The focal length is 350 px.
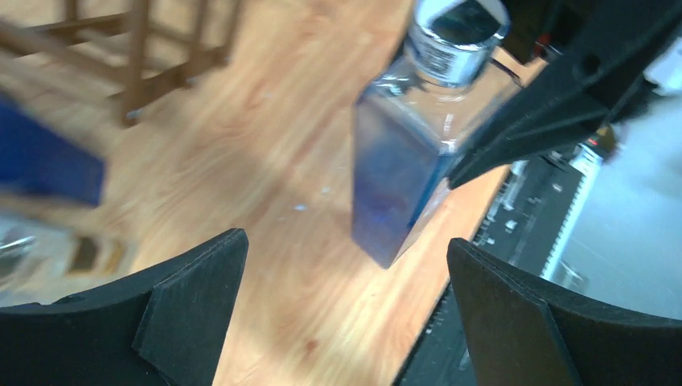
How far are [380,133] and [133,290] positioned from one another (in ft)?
0.41

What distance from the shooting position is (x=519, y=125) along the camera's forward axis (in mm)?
154

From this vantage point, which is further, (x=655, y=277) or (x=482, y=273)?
(x=655, y=277)

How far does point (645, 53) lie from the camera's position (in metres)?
0.13

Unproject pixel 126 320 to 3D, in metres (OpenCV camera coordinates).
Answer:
(-0.046, 0.026, 0.071)

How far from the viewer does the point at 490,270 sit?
0.10m

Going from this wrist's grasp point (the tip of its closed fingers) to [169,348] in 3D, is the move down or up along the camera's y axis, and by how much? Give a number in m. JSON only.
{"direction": "down", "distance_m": 0.020}

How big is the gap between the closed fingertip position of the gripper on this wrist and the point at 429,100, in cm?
7.1

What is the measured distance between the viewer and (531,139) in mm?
173

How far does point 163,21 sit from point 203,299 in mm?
477

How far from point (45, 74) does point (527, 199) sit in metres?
0.67

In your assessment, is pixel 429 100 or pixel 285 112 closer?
pixel 429 100

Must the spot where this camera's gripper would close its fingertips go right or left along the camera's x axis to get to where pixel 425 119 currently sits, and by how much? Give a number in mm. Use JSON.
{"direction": "right", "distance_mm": 35}

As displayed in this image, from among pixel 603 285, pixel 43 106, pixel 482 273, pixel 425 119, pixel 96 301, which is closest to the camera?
pixel 96 301

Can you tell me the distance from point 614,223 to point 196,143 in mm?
650

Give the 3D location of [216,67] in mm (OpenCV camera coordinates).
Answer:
(-174, -172, 461)

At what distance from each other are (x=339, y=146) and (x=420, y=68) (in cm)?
34.1

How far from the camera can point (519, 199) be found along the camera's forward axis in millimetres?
530

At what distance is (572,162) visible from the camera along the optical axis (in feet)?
1.85

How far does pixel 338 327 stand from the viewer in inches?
17.34

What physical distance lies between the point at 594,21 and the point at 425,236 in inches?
15.10

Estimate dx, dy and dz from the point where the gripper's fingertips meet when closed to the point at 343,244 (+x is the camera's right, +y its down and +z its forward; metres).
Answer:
(-0.004, 0.045, 0.310)

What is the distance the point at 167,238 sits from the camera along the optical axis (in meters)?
0.41

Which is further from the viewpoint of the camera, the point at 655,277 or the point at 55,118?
the point at 655,277

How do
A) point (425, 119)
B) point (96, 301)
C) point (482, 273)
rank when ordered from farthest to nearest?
point (425, 119) → point (482, 273) → point (96, 301)

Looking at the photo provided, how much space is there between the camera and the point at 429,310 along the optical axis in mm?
471

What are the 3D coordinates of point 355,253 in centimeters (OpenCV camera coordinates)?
(1.2, 7.6, 46.2)
